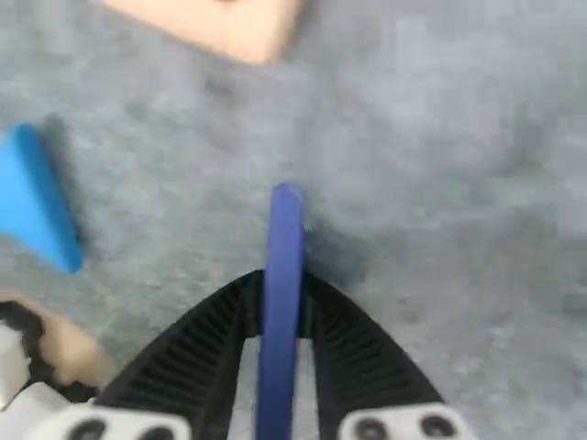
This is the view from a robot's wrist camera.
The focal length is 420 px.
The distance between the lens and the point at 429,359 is 0.135 meters.
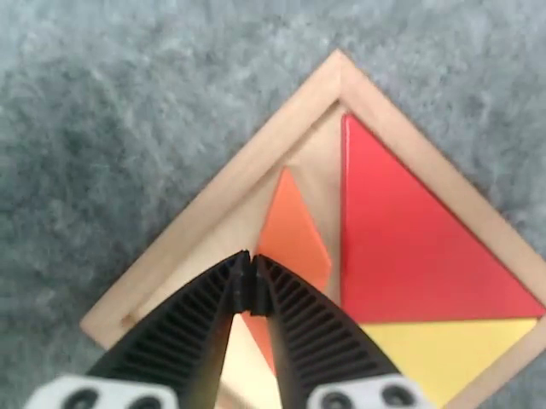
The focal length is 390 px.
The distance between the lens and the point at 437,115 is 0.122 meters.
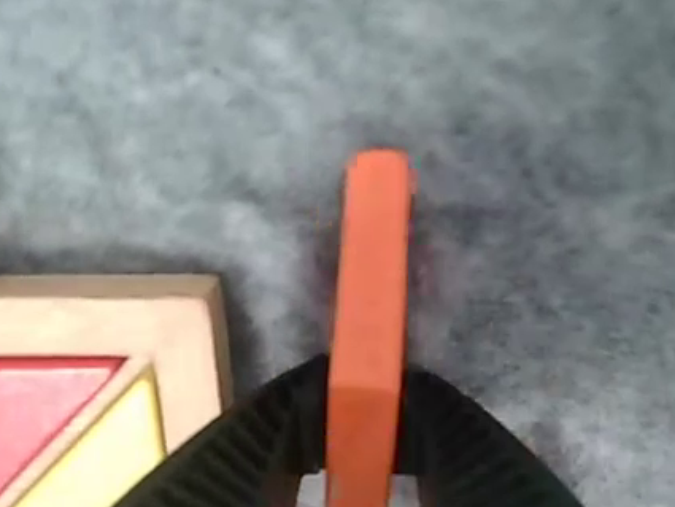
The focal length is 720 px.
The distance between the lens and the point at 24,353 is 0.112 meters.
